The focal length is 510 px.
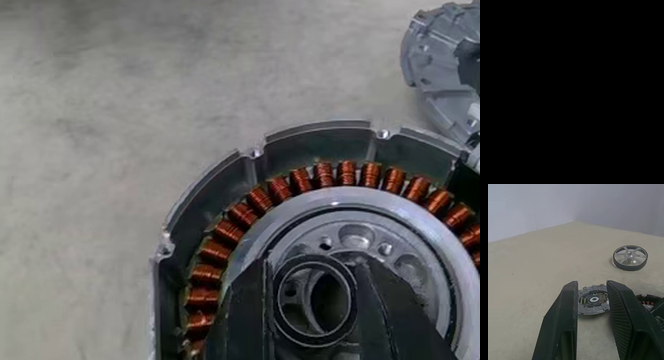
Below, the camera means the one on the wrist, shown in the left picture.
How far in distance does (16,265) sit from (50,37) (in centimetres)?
10.2

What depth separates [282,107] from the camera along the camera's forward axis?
0.177m

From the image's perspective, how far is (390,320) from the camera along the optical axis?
76mm

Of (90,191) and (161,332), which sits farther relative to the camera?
(90,191)

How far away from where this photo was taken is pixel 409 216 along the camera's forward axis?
110mm

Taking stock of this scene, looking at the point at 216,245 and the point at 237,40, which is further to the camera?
the point at 237,40

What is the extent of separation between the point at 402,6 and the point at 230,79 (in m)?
0.079

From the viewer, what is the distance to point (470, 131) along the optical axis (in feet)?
0.432

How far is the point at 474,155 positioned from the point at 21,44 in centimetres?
17.2

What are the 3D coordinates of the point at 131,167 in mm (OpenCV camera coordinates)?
(-35, -4, 166)

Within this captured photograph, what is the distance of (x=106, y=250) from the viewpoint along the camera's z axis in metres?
0.148

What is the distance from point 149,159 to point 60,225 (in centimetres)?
3.4

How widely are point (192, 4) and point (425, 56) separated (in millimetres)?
103

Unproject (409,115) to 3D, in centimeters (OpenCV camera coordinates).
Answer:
(5.8, -2.2, 17.3)

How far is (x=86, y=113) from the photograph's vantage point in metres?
0.182

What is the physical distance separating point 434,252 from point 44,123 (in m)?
0.135

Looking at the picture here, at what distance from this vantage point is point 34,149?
173 mm

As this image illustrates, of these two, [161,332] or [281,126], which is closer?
[161,332]

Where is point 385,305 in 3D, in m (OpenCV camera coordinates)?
(0.023, 0.020, 0.079)

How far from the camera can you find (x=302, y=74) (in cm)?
18.6

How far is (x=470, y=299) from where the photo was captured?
11.1cm
